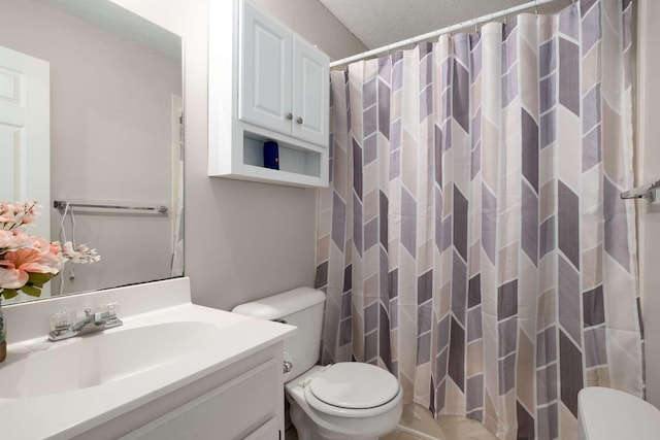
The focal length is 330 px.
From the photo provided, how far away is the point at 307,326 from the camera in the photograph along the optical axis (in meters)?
1.55

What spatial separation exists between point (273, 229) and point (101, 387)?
3.47 feet

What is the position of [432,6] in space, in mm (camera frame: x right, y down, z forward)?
(581, -1209, 1871)

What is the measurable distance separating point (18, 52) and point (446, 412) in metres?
2.01

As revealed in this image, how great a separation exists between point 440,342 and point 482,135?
0.95 metres

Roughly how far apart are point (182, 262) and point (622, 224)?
1639mm

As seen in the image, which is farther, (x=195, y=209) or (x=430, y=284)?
(x=430, y=284)

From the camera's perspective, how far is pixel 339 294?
1.86m

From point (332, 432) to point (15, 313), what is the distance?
1.04 meters

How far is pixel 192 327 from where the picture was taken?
1.03 m

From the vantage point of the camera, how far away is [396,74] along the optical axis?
1.66 meters

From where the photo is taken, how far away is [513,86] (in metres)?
1.38

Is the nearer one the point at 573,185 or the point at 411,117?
the point at 573,185

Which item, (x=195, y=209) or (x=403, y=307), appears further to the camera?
(x=403, y=307)

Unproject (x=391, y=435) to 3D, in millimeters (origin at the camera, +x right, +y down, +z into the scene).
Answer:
(317, 1112, 1704)

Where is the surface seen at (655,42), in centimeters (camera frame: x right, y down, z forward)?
(109, -59, 111)

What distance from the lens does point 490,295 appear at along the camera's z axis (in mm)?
1411

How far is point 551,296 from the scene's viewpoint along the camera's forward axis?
137 cm

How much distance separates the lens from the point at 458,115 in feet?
5.00

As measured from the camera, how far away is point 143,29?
1096mm

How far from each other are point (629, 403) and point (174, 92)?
178 cm
